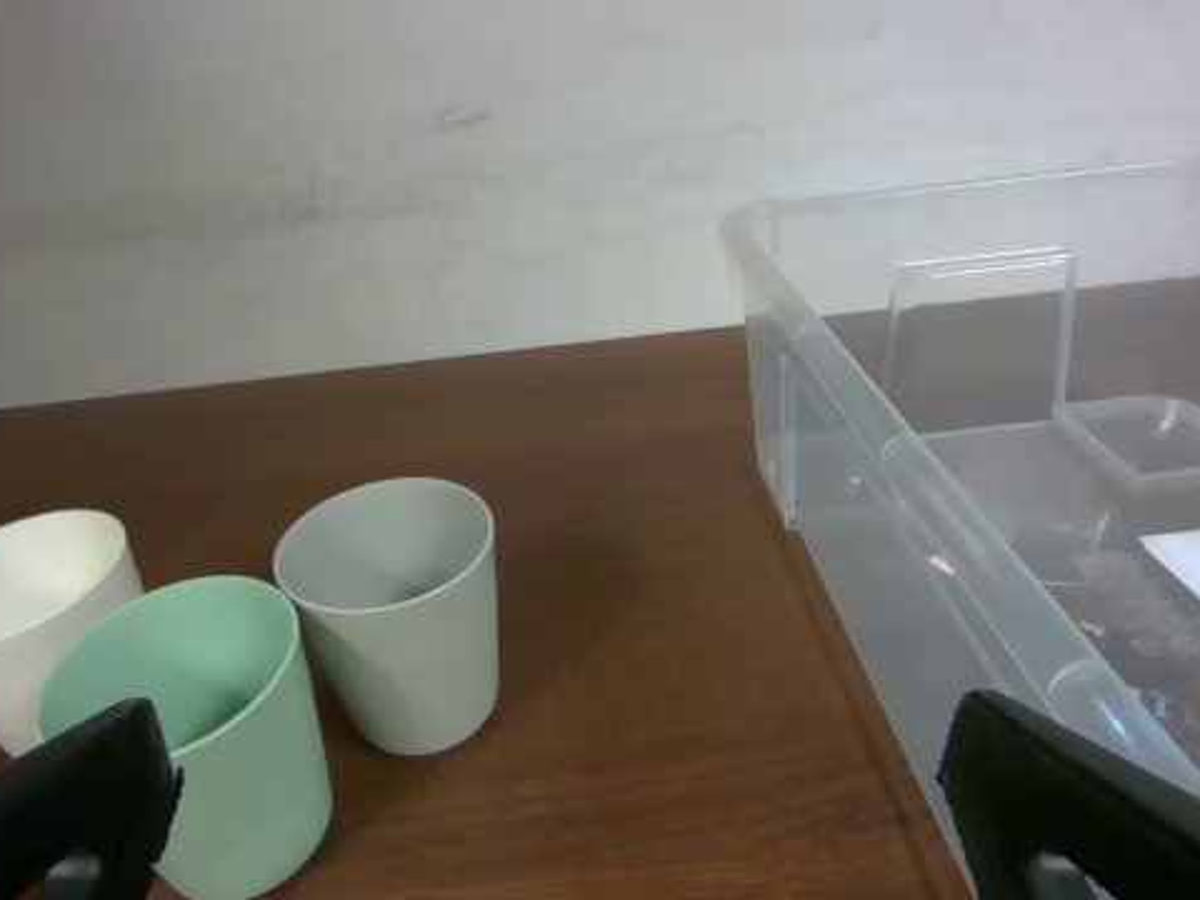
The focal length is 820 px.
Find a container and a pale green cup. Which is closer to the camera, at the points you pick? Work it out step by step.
Container: pixel (1056, 358), depth ~ 43.8 cm
Pale green cup: pixel (196, 651), depth ~ 28.2 cm
Comparison: 28.2 < 43.8
Answer: pale green cup
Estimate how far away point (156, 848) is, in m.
0.092
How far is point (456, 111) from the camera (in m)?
0.545
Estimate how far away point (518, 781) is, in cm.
29.4
